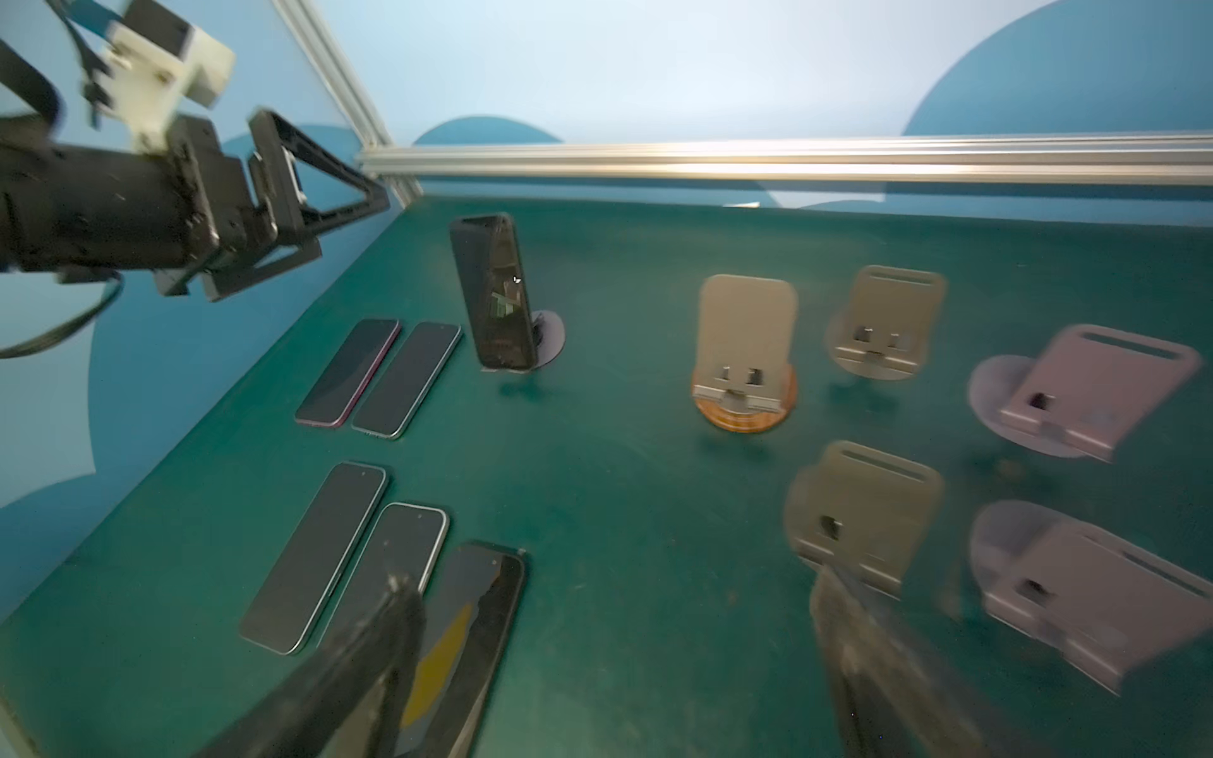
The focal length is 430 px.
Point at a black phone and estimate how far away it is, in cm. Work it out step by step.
Pixel: (482, 235)
Endpoints: (479, 217), (508, 368)
Size in the image = √((508 - 479)² + (368 - 217)²) = 154 px
Actual size ≈ 14.3 cm
Distance = focal length · actual size / size in the image = 430 · 14.3 / 154 = 39.9 cm
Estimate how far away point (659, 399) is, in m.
0.41
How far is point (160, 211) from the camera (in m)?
0.21
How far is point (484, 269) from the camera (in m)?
0.41
